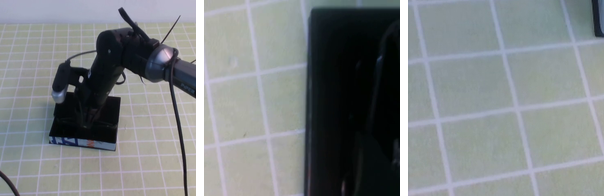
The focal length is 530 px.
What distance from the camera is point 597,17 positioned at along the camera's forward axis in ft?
1.18

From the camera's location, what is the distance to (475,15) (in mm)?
351

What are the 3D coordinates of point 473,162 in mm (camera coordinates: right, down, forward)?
(-18, 37, 310)

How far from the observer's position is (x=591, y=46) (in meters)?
0.35

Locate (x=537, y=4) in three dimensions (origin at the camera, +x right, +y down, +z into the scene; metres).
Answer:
(0.021, -0.062, 0.360)

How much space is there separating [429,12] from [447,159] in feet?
0.32

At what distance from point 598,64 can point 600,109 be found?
0.106 feet

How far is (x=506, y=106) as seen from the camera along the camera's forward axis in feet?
1.07

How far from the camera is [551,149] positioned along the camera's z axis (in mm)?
318

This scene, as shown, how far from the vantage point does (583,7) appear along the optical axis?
14.33 inches

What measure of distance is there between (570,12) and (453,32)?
0.08m

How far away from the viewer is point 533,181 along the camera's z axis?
0.31 metres

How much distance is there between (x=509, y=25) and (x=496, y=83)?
4.3 cm

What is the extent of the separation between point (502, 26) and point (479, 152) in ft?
0.29

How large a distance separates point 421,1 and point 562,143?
127mm

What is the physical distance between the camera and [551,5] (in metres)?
0.36

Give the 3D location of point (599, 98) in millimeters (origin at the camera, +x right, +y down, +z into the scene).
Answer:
(59, 0, 336)

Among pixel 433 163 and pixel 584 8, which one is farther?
pixel 584 8

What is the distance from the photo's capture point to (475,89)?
0.33 m
